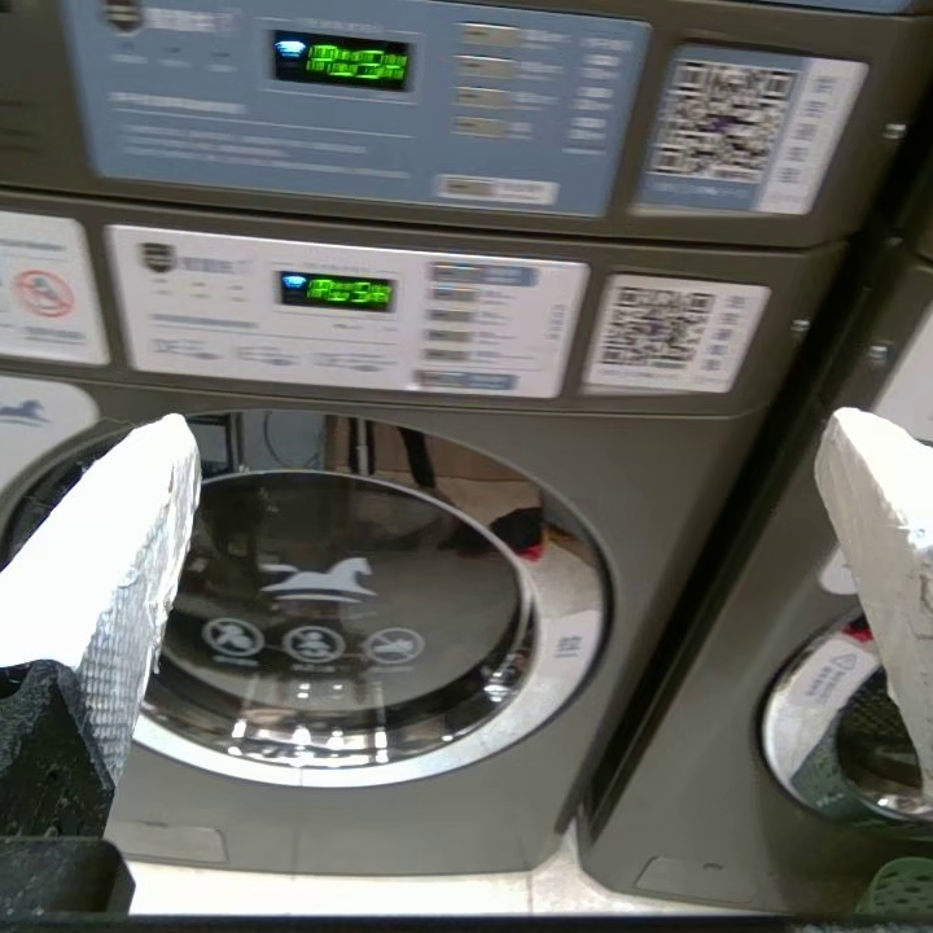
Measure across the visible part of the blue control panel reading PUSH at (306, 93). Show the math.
True span ≈ 28.1 cm
Edge pixels: (78, 78), (627, 116)
Apparent span = √((627 - 78)² + (116 - 78)²) = 550 px
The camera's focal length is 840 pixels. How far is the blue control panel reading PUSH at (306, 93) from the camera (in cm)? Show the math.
Distance = focal length × true span / apparent span = 840 × 28.1 / 550 = 42.9 cm
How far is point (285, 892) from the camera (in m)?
1.135
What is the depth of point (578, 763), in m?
0.968
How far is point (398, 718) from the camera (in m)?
0.865
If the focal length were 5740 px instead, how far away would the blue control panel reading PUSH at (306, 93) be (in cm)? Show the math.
Distance = focal length × true span / apparent span = 5740 × 28.1 / 550 = 293.3 cm
